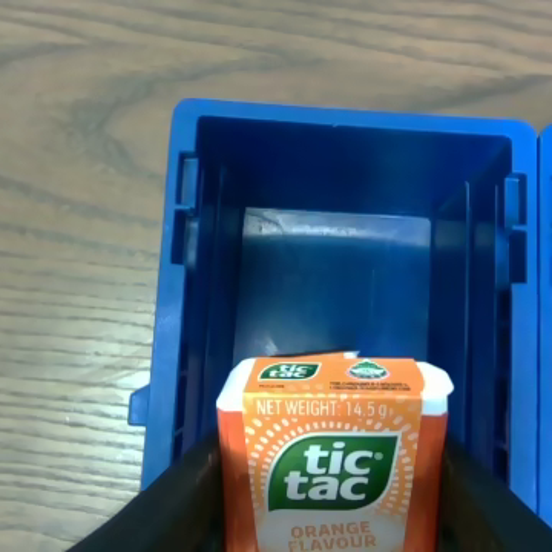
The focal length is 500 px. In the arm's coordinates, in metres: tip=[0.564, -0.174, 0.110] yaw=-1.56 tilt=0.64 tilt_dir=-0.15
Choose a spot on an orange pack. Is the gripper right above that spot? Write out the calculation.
Orange pack: at (333, 419)
Going straight down, the gripper lands at: (321, 461)
Offset right in the image: about 0.000 m
Offset up in the image: about 0.010 m
Image right, in the arm's axes = (cos(yaw), sin(yaw)) = (cos(-1.56), sin(-1.56)) = (0.011, -1.000)
Image up, in the arm's axes = (-sin(yaw), cos(yaw)) = (1.000, 0.011)
Move = offset right * image right + offset up * image up = 0.000 * (0.011, -1.000) + 0.010 * (1.000, 0.011) = (0.010, 0.000) m
Target = tip + move = (0.564, -0.174) + (0.010, 0.000) = (0.574, -0.174) m
Distance to move = sqrt(0.010^2 + 0.000^2) = 0.010 m
Lined up (within 0.02 m)? 0.010 < 0.02, so yes
